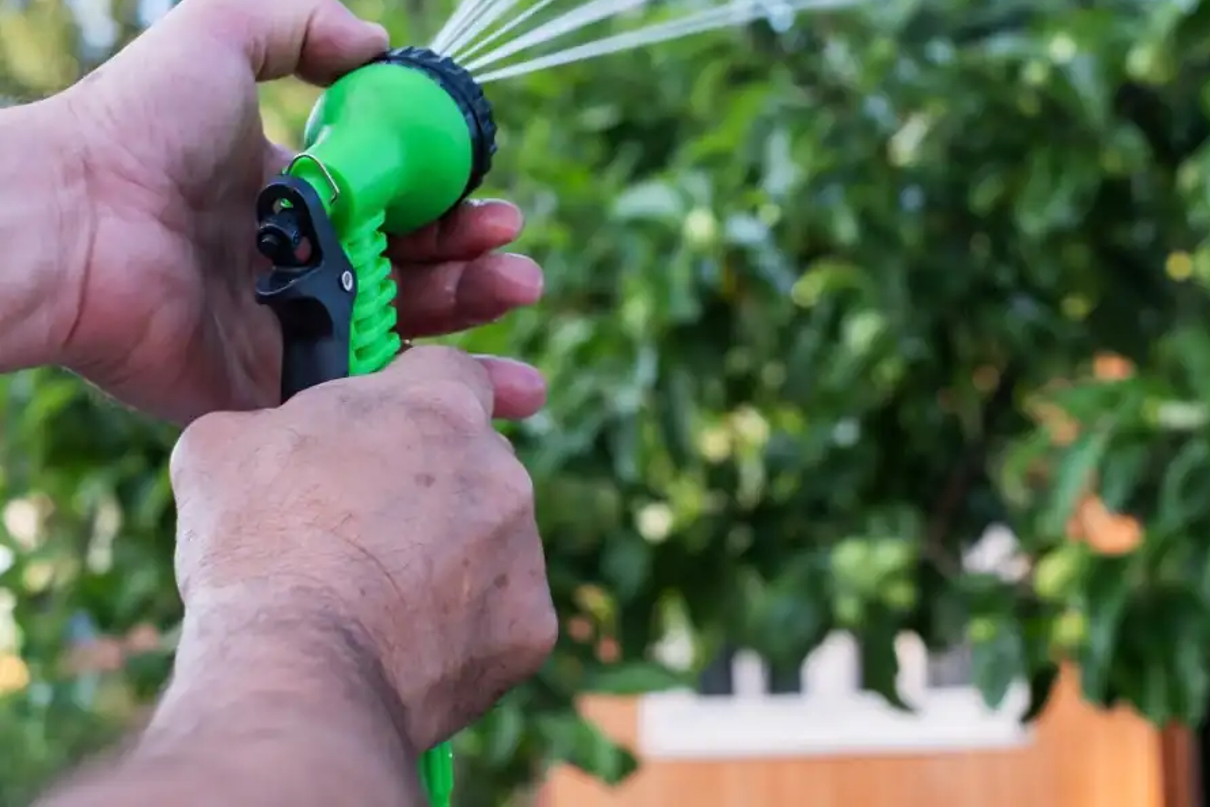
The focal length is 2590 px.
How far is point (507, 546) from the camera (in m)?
0.733
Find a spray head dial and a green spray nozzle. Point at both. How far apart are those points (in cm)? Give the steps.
Spray head dial: pixel (463, 101), depth: about 84.3 cm
Green spray nozzle: pixel (398, 141), depth: about 81.1 cm
Offset across the image: about 2.2 cm
Depth offset = 84.3 - 81.1 = 3.2 cm
Straight-line distance = sqrt(offset across the image^2 + depth offset^2) = sqrt(2.2^2 + 3.2^2) = 3.9 cm
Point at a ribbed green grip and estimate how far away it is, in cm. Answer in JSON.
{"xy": [372, 299], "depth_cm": 78.7}
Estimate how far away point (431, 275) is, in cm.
90.6
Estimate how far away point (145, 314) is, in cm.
86.1
